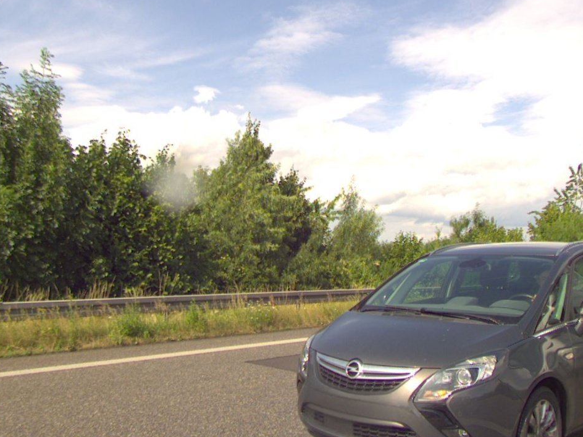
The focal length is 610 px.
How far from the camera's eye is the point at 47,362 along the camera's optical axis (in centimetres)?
841

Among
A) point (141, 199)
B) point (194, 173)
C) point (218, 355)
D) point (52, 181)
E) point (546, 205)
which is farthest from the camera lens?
point (546, 205)

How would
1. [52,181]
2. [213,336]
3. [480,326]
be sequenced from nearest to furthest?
[480,326] < [213,336] < [52,181]

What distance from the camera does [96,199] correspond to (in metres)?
14.4

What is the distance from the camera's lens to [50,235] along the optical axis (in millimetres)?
12918

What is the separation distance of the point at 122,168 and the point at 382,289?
10967 mm

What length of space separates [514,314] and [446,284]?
83.7 inches

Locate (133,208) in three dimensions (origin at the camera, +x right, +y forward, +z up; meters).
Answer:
(-3.94, 15.03, 0.23)

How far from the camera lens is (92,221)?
14122mm

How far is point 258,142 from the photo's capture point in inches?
897

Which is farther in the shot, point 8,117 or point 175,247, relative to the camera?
point 175,247

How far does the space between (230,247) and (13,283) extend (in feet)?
21.9

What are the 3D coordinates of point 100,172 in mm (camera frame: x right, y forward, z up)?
(-4522, 14282, 1047)

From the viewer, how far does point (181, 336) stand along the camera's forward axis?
11.4m

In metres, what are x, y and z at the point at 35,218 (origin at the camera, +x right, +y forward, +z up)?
(-5.38, 12.50, 0.01)

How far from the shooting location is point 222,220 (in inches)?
705

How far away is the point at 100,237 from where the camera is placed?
46.2ft

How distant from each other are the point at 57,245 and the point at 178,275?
10.2 ft

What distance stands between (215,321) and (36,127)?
220 inches

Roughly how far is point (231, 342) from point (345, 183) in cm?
1439

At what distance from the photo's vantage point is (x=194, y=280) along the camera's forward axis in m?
16.7

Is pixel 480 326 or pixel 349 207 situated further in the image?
pixel 349 207

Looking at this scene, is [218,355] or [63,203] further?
[63,203]
